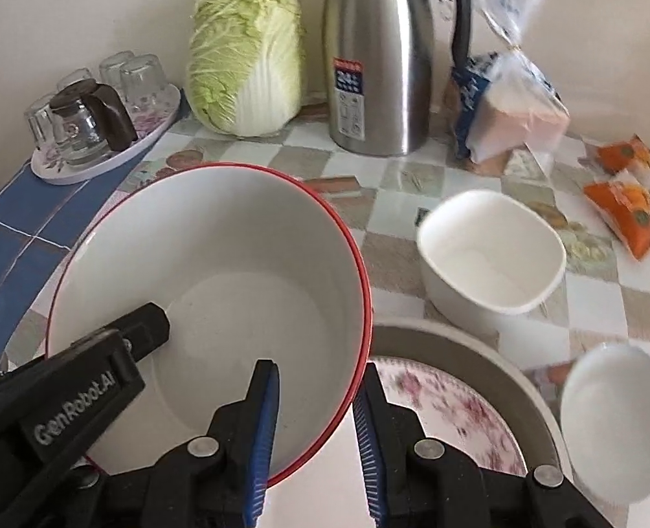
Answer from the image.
The depth at pixel 136,387 is 0.096 meters.
Measured from the camera, the farther of pixel 546,66 and pixel 489,369 is pixel 546,66.
The estimated distance from pixel 489,369 to pixel 591,322 is 0.157 meters.
Measured from the camera, pixel 414,96 is 0.404 meters away.
distance from pixel 414,96 to pixel 136,387 is roughly 0.407 meters
